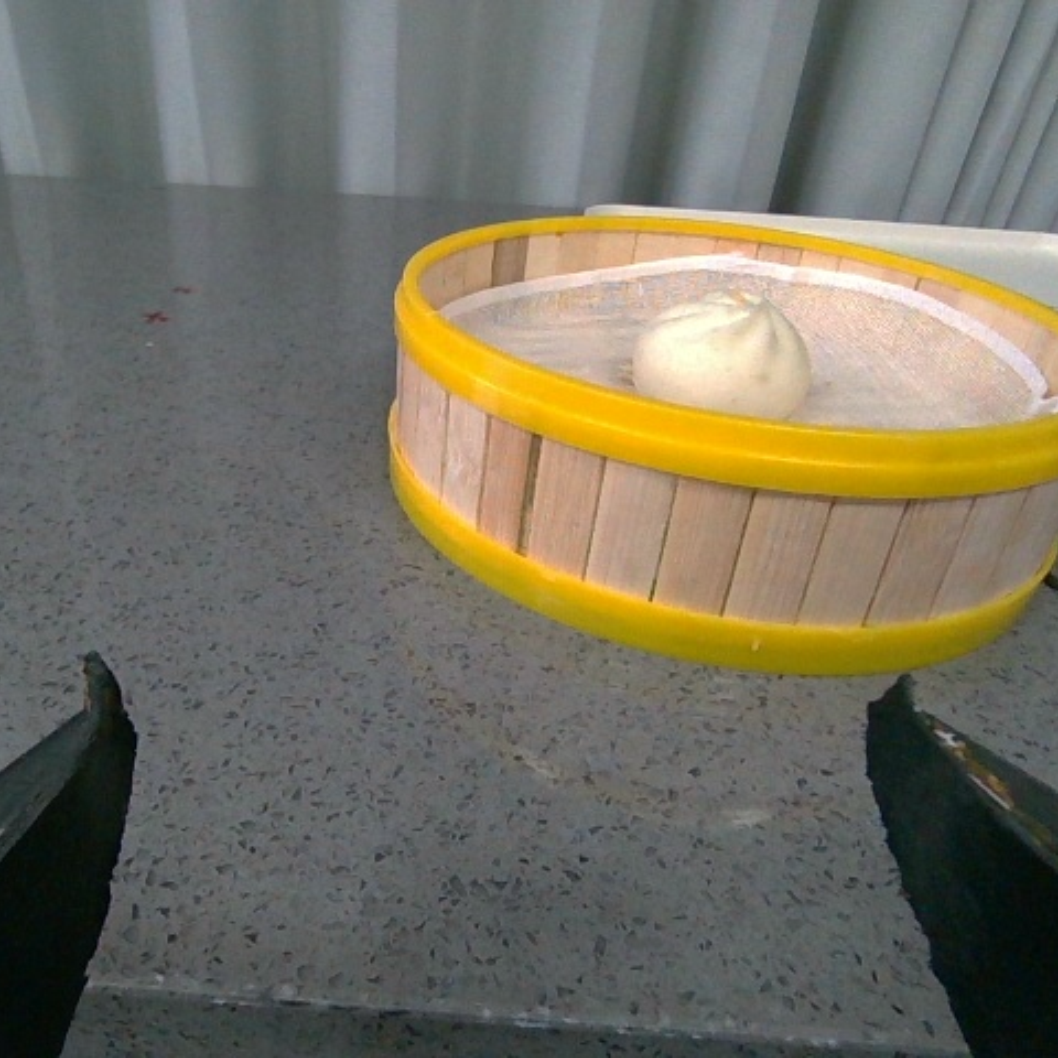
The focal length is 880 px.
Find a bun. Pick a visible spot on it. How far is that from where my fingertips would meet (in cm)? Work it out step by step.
Where the fingertips would meet: at (490, 727), depth ≈ 10.2 cm
Bun: at (724, 360), depth ≈ 27.4 cm
Ahead = object depth − fingertip depth = 27.4 − 10.2 = 17.2 cm
Right of the fingertips ≈ 8.8 cm
Down from the fingertips ≈ -7.8 cm
Total distance = √(ahead² + right² + down²) = √(17.2² + 8.8² + (-7.8)²) = 20.8 cm
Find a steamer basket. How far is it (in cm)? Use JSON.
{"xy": [702, 532], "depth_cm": 21.2}
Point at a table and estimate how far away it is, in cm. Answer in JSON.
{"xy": [42, 441], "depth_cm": 32.1}
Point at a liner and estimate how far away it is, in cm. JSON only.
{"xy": [944, 364], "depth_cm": 33.0}
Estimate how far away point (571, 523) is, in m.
0.226
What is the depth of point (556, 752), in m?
0.200
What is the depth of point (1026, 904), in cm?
7.7
